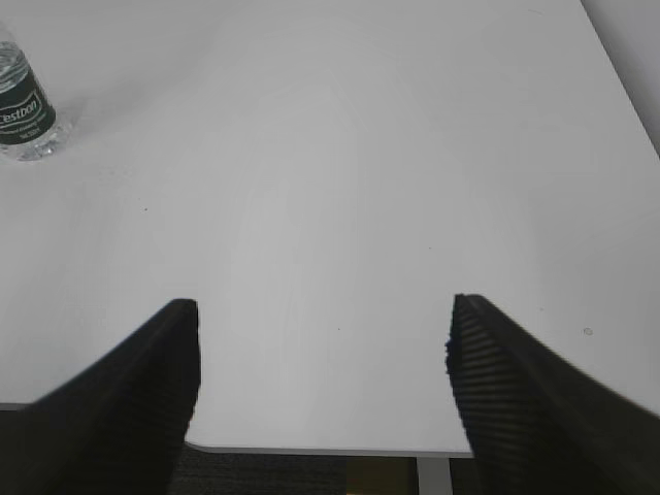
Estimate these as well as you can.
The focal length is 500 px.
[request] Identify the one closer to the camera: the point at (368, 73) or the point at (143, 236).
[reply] point at (143, 236)
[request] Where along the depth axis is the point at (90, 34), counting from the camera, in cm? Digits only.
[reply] 58.6
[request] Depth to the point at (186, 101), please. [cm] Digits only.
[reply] 52.3
